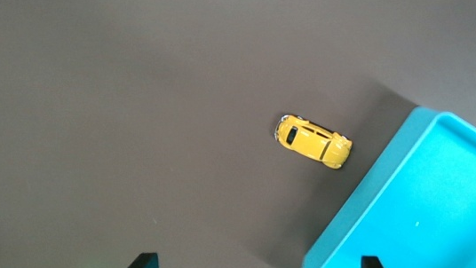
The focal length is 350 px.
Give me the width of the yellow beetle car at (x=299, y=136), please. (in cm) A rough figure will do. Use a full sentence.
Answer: For the yellow beetle car at (x=299, y=136), the width is 4 cm.
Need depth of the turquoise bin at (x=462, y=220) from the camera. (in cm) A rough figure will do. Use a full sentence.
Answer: The turquoise bin at (x=462, y=220) lies at roughly 51 cm from the camera.
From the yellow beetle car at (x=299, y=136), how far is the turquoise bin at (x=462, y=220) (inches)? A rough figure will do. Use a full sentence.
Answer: The segment joining the yellow beetle car at (x=299, y=136) and the turquoise bin at (x=462, y=220) has a length of 11 in.
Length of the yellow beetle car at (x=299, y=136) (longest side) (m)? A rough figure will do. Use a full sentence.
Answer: The length of the yellow beetle car at (x=299, y=136) is about 0.11 m.
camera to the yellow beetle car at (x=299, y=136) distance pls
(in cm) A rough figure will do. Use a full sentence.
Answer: Relative to the camera, the yellow beetle car at (x=299, y=136) sits at a depth of 47 cm.
